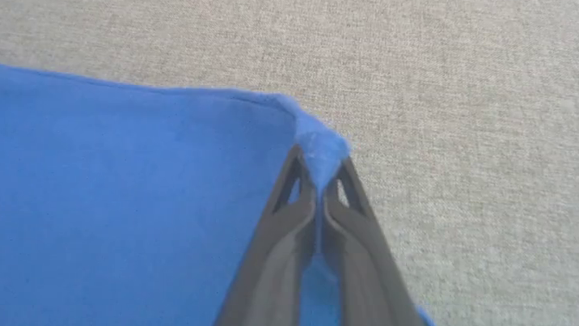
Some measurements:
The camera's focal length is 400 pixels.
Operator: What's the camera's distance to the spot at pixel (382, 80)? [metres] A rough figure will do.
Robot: The spot at pixel (382, 80) sits about 0.17 m away.
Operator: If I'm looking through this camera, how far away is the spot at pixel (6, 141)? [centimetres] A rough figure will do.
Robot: The depth is 15 cm.
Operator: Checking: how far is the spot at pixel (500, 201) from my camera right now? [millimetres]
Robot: About 146 mm.
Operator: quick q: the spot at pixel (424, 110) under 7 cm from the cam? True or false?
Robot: false
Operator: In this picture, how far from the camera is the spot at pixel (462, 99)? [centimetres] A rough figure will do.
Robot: Maybe 17 cm.
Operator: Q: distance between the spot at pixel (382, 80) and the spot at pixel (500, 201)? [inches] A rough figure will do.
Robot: I get 3 in.
